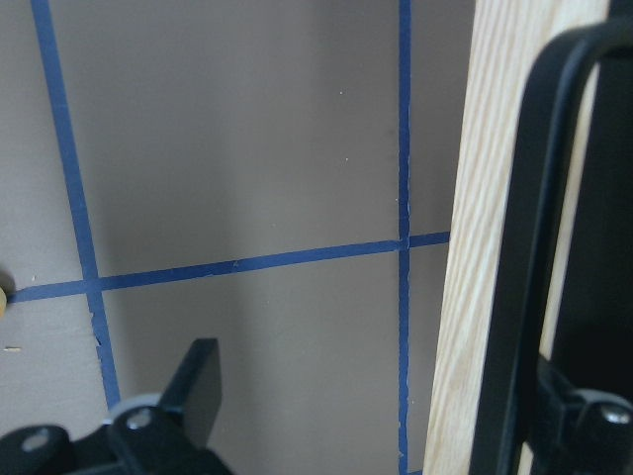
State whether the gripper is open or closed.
The gripper looks open, with a wide gap between its dark parts at the lower left and lower right.
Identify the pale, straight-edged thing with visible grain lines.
It looks like a piece of light-coloured wood, such as a board or plank.
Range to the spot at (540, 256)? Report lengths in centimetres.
10.8 cm
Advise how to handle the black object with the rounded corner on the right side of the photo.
Grip it gently by its raised rim and move it slowly so it doesn't scrape or knock the wood beside it.
